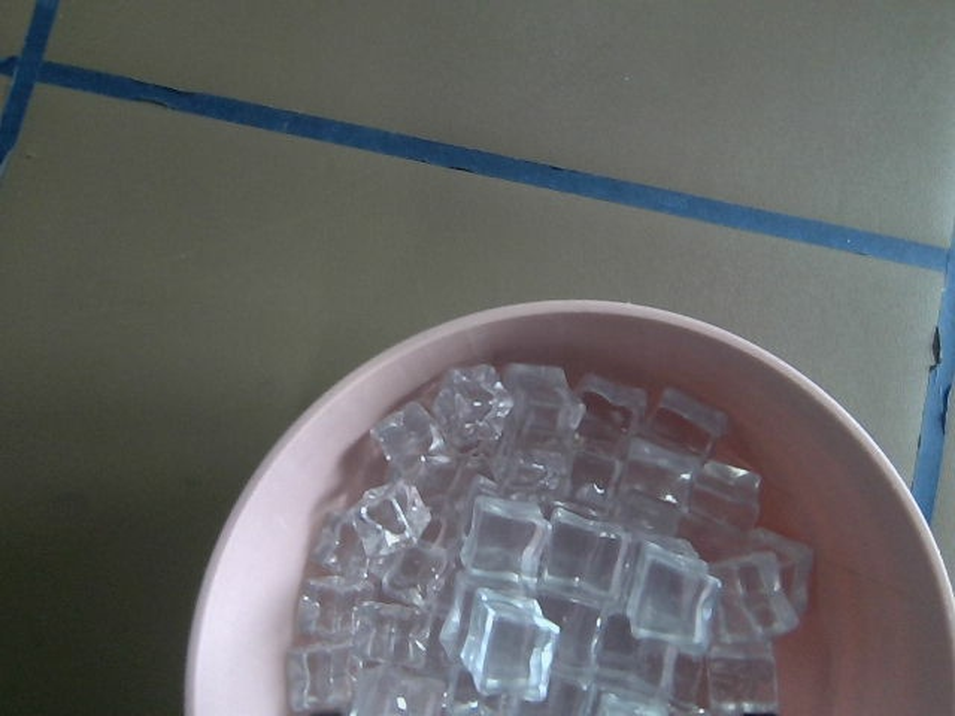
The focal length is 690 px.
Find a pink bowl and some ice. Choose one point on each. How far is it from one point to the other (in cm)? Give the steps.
Pink bowl: pixel (870, 652), depth: about 20.7 cm
Ice: pixel (512, 642), depth: about 20.8 cm
Difference across the image: about 10.8 cm
Depth difference = 20.8 - 20.7 = 0.1 cm
Distance = sqrt(difference across the image^2 + depth difference^2) = sqrt(10.8^2 + 0.1^2) = 10.8 cm
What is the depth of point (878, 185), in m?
0.286
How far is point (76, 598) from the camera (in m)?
0.272
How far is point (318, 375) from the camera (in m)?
0.280
